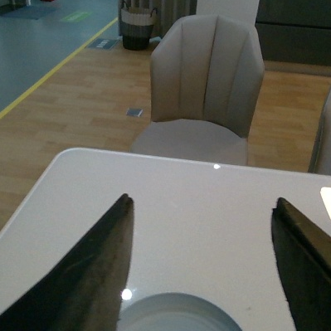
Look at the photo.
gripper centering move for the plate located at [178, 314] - 0.001 metres left, then 0.361 metres down.
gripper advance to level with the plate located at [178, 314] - 0.187 metres.
